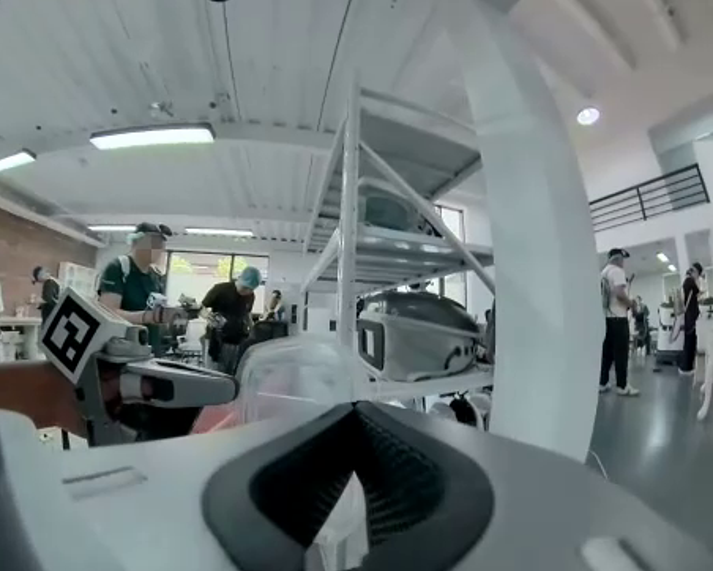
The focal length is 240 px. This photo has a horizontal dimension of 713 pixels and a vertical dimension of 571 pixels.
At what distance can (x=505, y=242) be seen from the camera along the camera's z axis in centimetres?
66.3

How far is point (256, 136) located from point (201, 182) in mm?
1478

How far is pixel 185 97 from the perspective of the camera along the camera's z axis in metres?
1.40

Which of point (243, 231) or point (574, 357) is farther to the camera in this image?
point (243, 231)

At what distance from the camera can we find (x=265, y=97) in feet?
5.15

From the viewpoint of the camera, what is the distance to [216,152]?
2208 mm

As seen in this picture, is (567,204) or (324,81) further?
(324,81)

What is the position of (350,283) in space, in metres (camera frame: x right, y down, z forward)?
(-0.013, -0.006, 0.545)

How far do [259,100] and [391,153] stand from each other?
5.112ft

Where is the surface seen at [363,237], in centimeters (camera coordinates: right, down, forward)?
(1.8, -12.7, 61.8)

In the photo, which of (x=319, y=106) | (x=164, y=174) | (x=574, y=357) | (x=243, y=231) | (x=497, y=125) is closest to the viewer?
(x=574, y=357)

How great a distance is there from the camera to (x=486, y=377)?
76.7 centimetres

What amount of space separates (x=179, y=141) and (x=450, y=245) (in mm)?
2113

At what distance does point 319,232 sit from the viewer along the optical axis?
1.77m

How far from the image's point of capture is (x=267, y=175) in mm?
2785

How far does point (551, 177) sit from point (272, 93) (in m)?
2.00

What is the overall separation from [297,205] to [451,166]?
3.17 meters

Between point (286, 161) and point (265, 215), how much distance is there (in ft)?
4.69

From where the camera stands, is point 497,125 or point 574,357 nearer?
point 574,357

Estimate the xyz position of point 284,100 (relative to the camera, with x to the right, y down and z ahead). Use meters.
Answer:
(-0.585, -1.503, 1.619)

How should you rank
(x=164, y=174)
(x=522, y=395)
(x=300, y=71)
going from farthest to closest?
(x=164, y=174) > (x=300, y=71) > (x=522, y=395)

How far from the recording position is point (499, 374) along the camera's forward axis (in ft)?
2.12

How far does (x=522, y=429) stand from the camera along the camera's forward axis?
53.1 centimetres
